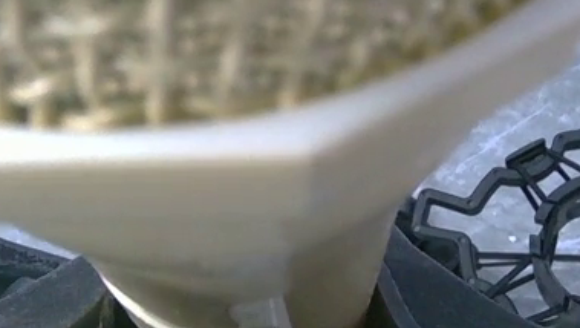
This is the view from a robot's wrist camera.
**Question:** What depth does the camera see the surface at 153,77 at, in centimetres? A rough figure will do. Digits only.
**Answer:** 4

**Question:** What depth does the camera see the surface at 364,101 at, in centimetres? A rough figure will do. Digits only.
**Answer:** 5

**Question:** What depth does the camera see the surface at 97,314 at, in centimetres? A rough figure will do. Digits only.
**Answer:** 8

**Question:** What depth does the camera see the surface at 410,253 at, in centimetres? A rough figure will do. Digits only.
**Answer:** 10

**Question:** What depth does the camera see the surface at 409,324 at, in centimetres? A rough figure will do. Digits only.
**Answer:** 8

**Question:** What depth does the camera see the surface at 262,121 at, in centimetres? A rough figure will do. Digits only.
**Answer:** 5

